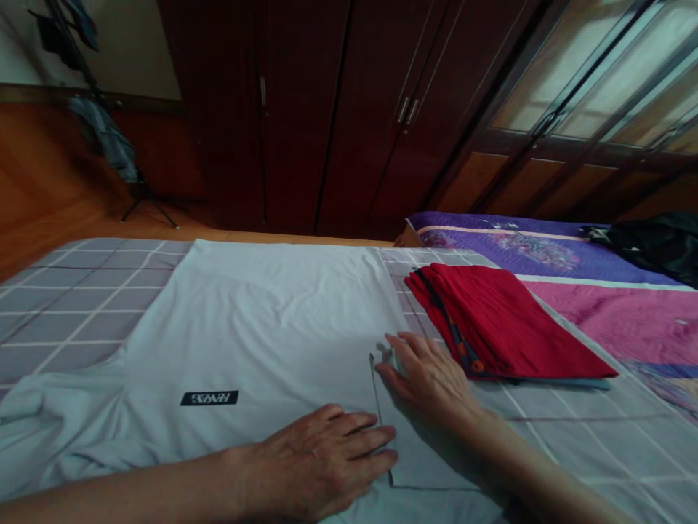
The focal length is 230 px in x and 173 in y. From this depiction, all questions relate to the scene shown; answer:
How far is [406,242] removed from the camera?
126.6cm

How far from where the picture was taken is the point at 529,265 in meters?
1.017

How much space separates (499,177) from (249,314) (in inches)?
69.78

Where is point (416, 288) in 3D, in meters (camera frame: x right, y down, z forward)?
(0.132, 0.069, 0.479)

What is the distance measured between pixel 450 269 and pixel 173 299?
0.519 meters

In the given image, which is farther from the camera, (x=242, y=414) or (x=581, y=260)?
(x=581, y=260)

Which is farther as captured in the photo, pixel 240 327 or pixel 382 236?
pixel 382 236

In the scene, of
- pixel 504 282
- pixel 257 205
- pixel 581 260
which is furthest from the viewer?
pixel 257 205

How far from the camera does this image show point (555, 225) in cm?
137.3

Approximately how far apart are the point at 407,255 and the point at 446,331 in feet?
0.862

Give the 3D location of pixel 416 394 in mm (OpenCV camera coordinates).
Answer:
(74, 197, 270)

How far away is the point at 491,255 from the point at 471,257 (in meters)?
0.460

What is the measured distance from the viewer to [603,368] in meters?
0.365

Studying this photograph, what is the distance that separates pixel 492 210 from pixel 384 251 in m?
1.513

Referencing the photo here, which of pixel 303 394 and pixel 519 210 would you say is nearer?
pixel 303 394

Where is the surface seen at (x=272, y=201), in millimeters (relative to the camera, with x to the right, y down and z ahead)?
(-526, -543, 1476)

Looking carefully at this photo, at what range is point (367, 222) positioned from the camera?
5.463 feet

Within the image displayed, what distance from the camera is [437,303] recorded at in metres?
0.436

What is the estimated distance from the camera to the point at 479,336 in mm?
356

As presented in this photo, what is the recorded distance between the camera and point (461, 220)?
1266 mm

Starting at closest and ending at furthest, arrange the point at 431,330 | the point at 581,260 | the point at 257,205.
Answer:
1. the point at 431,330
2. the point at 581,260
3. the point at 257,205

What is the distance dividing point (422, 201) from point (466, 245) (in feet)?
2.390

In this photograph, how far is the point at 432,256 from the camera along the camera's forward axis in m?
0.606
